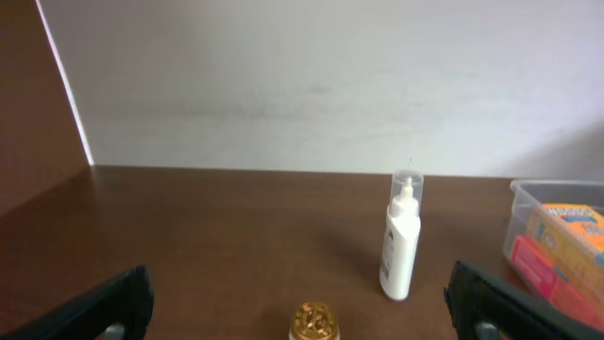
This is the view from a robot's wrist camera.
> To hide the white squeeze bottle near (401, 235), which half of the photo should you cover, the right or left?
right
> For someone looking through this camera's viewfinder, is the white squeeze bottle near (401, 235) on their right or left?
right
